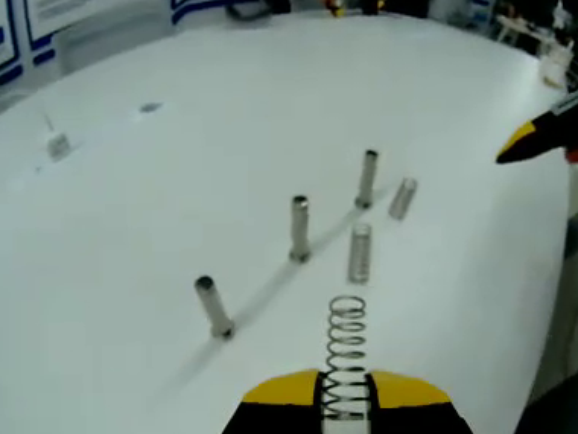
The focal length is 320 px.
Q: Kindly provide the distance between the spot at x=183, y=105 and the spot at x=320, y=14.
[a] 248.1 centimeters
[b] 164.3 centimeters
[c] 108.8 centimeters
[d] 374.7 centimeters
A: c
Q: Kindly provide the distance between the spot at x=312, y=49 and the spot at x=75, y=163.
[a] 135.4 centimeters
[b] 60.3 centimeters
[c] 90.4 centimeters
A: b
Q: Kindly provide the distance between the spot at x=222, y=322 and the spot at x=105, y=212.
[a] 10.1 centimeters
[b] 39.1 centimeters
[c] 19.9 centimeters
A: c
